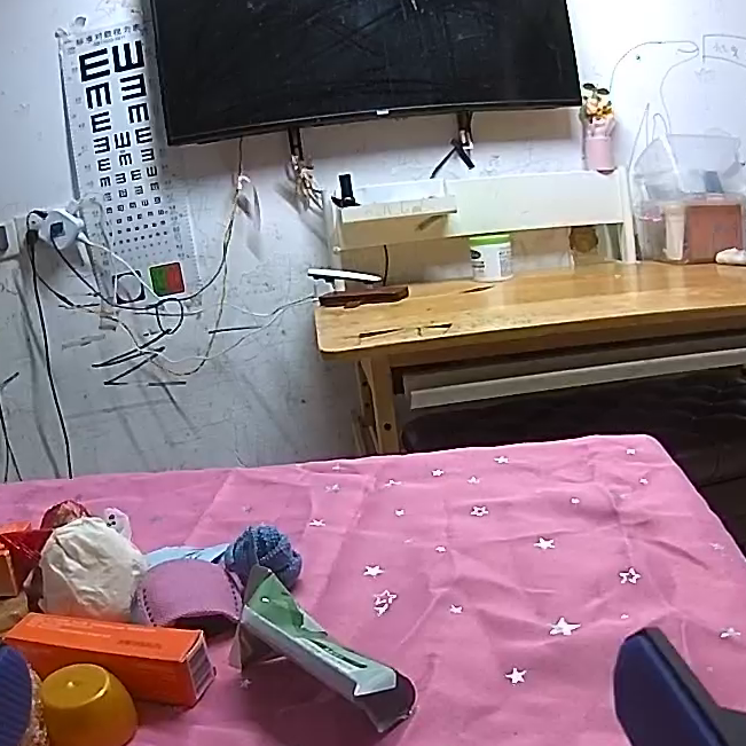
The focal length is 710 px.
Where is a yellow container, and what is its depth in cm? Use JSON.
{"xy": [87, 706], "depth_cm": 24.0}
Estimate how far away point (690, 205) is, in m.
1.426
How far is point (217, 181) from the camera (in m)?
1.552
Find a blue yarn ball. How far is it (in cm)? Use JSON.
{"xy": [266, 546], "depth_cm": 34.3}
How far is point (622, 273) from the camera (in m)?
1.409
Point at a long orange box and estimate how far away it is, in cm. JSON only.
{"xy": [164, 665], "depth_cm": 26.2}
